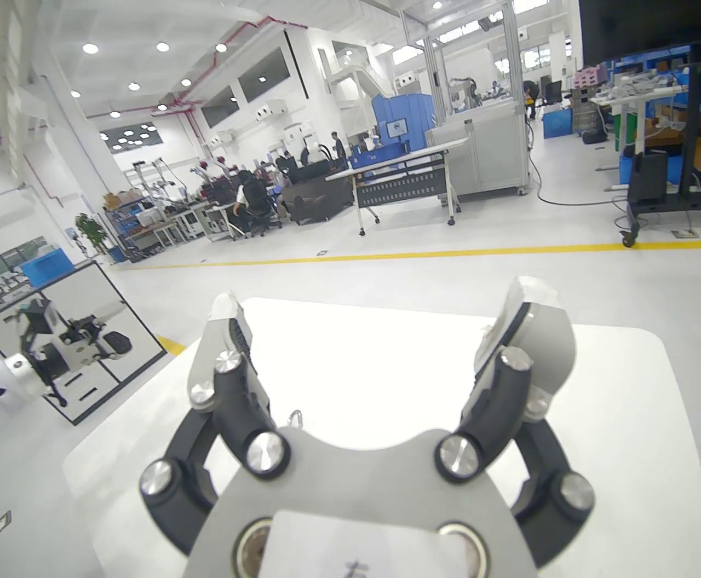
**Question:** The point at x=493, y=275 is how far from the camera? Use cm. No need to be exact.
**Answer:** 170 centimetres

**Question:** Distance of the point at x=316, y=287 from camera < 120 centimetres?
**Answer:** no

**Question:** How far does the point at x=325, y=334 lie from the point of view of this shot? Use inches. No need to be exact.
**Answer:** 24 inches

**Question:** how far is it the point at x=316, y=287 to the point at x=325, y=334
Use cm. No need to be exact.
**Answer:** 179 centimetres

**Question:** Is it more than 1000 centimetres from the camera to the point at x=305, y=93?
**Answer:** no

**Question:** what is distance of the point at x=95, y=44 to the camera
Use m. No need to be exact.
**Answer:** 3.67 metres

